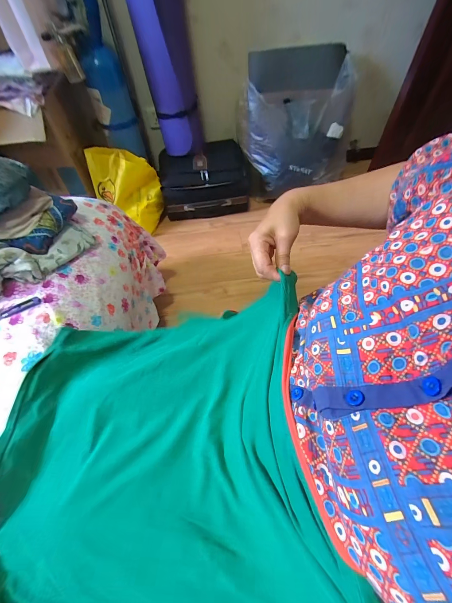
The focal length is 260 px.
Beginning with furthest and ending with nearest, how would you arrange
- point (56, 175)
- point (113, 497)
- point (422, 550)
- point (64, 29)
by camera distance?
point (56, 175) → point (64, 29) → point (113, 497) → point (422, 550)

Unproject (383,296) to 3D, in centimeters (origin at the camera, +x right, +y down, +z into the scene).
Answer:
(13.2, -0.4, 22.1)

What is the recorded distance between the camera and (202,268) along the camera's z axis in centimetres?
121.2

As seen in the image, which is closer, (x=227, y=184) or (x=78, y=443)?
(x=78, y=443)

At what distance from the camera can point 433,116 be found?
115.1cm

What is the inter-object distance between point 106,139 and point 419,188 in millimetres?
1422

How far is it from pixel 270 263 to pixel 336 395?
0.21 m

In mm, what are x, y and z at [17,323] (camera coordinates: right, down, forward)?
(-405, 42, 512)

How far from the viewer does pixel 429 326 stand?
0.597 feet

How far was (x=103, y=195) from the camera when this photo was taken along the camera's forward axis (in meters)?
1.32

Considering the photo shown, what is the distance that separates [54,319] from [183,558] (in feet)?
1.48

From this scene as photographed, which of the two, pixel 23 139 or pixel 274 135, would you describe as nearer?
pixel 23 139

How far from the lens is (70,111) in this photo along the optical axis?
1.10 metres

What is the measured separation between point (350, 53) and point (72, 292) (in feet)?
4.72

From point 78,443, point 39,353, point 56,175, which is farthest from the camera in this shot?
point 56,175

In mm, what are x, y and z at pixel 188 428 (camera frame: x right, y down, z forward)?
(-55, 184, 384)

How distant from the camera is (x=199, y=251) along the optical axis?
131.2cm

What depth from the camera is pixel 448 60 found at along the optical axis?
96.3 centimetres

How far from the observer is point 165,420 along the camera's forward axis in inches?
15.58

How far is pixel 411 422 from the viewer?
0.594 ft

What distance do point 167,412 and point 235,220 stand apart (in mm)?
1184

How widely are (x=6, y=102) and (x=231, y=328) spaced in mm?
1239

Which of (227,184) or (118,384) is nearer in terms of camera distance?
(118,384)
